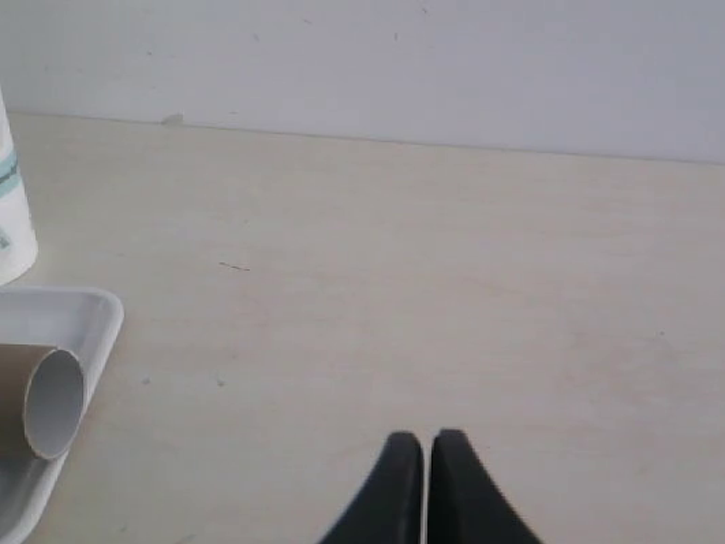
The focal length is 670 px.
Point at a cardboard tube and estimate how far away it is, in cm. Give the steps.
Position in the image: (43, 386)
Endpoints: (42, 346), (42, 458)
Size in the image = 458 − 346 = 112 px
Physical size ≈ 5.2 cm
Distance = focal length × physical size / size in the image = 670 × 5.2 / 112 = 31.1 cm
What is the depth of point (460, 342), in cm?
42.0
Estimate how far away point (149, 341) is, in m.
0.399
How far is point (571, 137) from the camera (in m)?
0.672
